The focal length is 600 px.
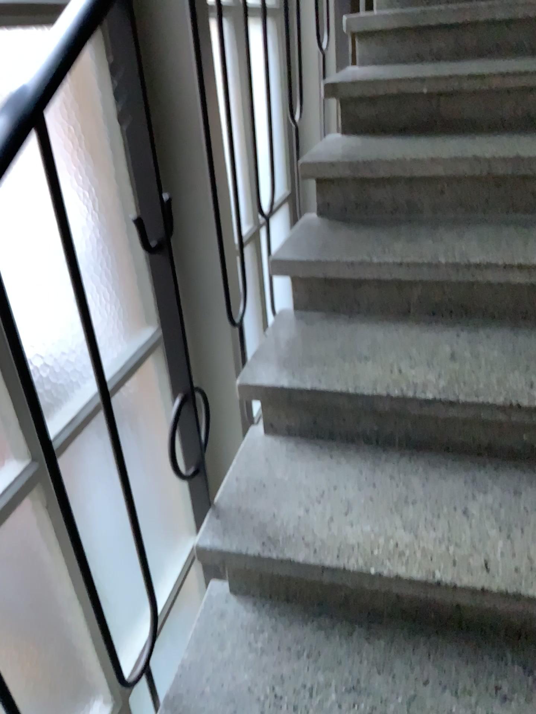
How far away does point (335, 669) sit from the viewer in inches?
41.1

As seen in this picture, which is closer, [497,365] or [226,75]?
[497,365]

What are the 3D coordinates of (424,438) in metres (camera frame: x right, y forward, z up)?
(0.34, 1.28, -0.19)

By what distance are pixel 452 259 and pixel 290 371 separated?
0.48 meters

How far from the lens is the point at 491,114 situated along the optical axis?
1.76m

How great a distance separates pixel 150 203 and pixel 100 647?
708 mm

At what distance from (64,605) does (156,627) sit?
54 cm

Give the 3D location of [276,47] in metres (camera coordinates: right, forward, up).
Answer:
(0.05, 2.86, 1.44)

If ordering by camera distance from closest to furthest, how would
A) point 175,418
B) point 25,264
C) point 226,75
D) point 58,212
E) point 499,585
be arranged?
1. point 58,212
2. point 499,585
3. point 175,418
4. point 25,264
5. point 226,75

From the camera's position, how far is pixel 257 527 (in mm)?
1129

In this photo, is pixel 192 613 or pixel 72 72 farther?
pixel 192 613

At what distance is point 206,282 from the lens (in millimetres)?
1843

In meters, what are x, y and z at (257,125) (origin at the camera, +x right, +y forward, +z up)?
(-0.05, 2.83, 1.06)

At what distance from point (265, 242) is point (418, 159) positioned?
3.90 ft

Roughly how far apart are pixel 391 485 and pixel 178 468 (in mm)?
432

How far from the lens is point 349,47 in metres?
2.07

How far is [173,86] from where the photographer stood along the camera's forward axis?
1548 millimetres

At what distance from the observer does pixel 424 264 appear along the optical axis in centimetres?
143

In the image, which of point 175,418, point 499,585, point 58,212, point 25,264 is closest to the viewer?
point 58,212

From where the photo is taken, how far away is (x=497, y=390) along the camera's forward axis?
117 cm

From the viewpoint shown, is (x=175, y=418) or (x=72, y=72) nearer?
(x=175, y=418)

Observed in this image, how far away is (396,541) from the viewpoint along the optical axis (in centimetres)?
107

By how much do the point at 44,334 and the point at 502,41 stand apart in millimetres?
1674
